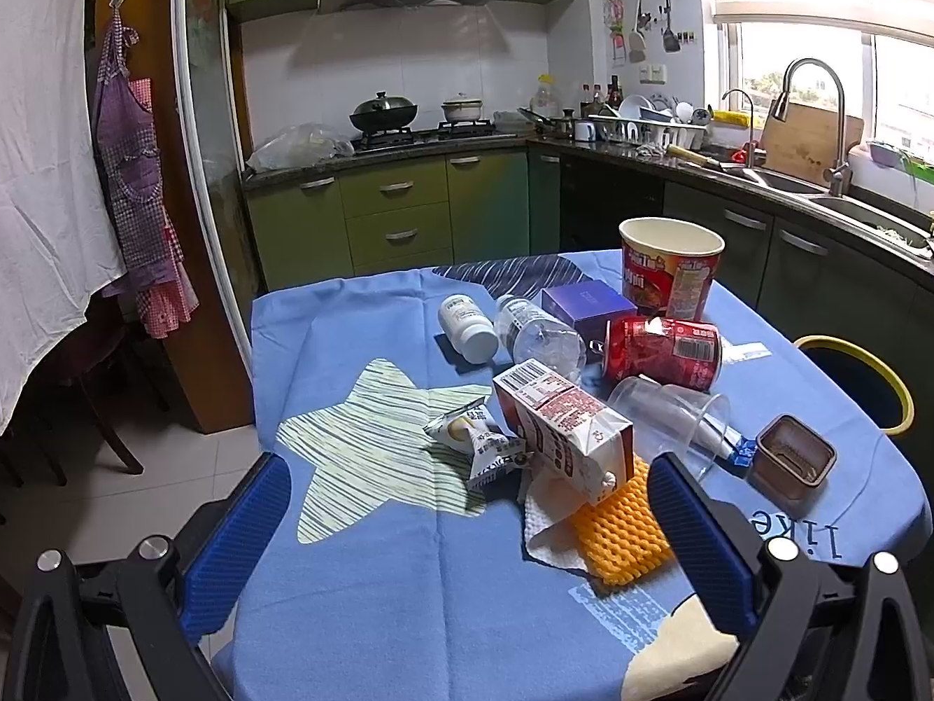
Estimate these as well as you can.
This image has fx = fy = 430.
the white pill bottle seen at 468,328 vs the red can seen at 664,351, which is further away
The white pill bottle.
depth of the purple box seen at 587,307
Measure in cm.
Looks like 43.7 cm.
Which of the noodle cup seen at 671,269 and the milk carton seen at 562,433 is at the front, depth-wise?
The milk carton is in front.
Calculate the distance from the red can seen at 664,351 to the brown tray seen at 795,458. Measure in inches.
It's about 6.4 in.
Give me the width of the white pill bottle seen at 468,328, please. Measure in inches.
I'd say 1.8 in.
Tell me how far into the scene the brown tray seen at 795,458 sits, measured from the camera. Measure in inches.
I'd estimate 11.3 in.
